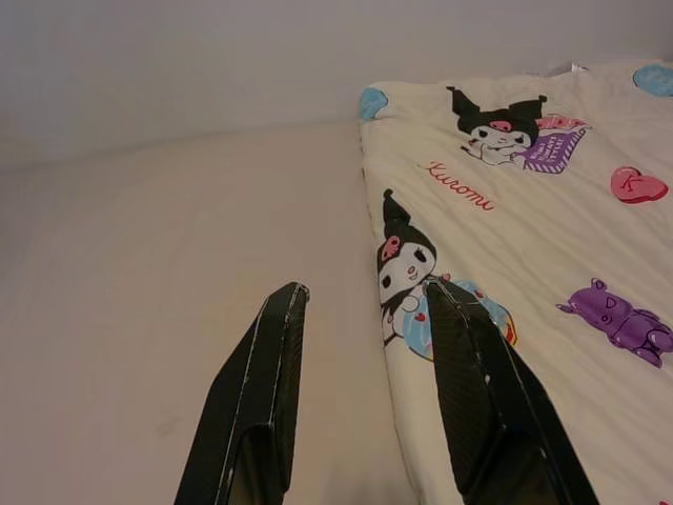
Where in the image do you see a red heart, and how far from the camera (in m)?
[638, 185], 0.653 m

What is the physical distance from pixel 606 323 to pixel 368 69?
650mm

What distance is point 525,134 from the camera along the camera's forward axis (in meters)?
0.781

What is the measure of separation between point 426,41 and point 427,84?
0.277 ft

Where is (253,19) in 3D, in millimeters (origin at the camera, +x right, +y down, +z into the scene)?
(-165, -441, 812)

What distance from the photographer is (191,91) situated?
35.02 inches

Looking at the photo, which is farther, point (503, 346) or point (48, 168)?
point (48, 168)

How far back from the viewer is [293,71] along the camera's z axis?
0.877 m

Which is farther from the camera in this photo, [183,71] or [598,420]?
[183,71]

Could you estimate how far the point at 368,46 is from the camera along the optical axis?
0.854 meters

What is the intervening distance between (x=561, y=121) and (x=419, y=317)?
53.9 cm

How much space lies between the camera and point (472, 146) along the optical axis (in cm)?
76.9

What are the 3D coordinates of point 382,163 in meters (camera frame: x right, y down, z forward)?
(0.069, -0.152, 0.733)

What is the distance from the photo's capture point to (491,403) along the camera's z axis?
0.071 metres

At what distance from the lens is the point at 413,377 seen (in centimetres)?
43.8

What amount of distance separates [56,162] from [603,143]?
1.087m

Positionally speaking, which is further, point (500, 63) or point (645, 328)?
point (500, 63)

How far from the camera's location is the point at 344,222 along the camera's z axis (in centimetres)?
68.3

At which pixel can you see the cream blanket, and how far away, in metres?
(494,242), 0.595 metres
